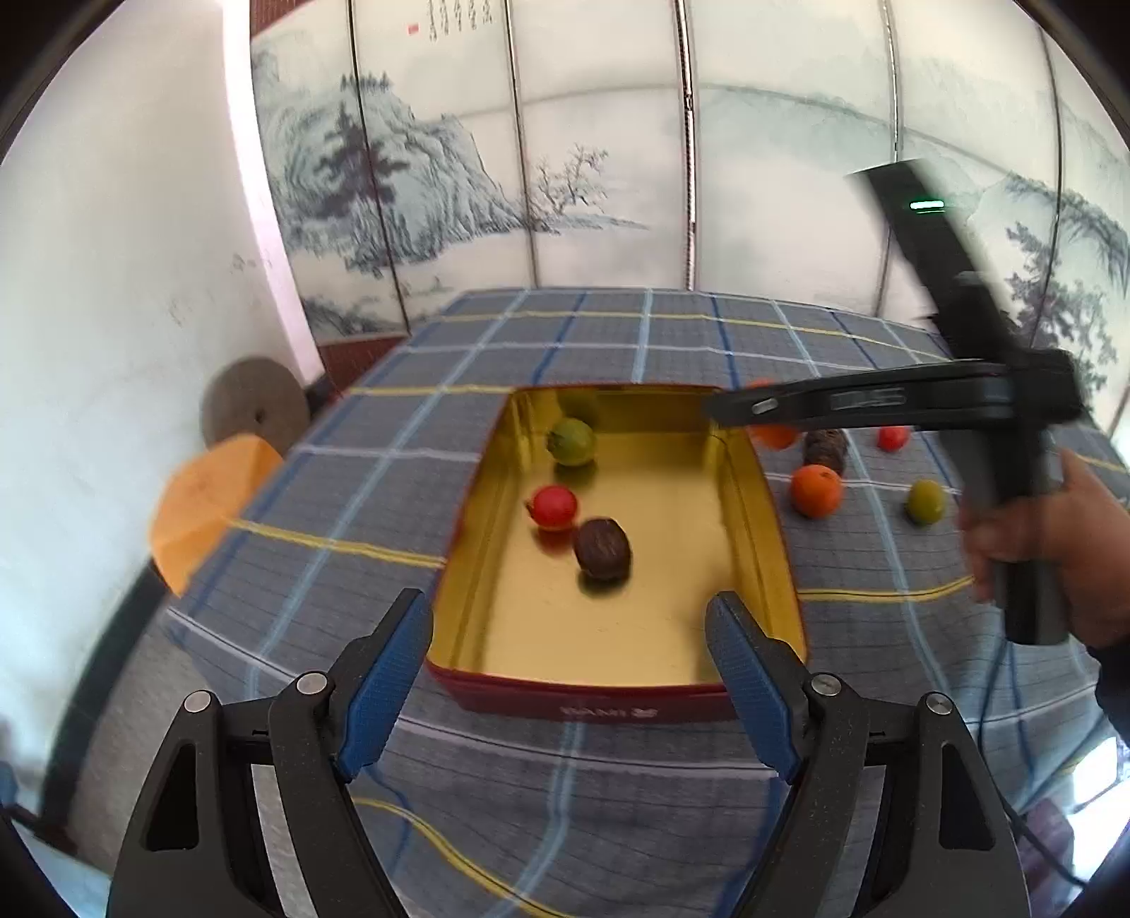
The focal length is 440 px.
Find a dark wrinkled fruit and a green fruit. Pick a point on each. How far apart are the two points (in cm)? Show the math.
Dark wrinkled fruit: at (602, 549), depth ≈ 24.5 cm
Green fruit: at (571, 441), depth ≈ 31.6 cm
Offset across the image ≈ 7.0 cm
Depth offset = 31.6 − 24.5 = 7.1 cm
Distance = √(offset across the image² + depth offset²) = √(7.0² + 7.1²) = 10.0 cm
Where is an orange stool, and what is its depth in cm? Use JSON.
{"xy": [213, 486], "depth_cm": 63.4}
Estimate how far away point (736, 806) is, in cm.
14.7
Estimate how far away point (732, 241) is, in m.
0.832
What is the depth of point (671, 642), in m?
0.221
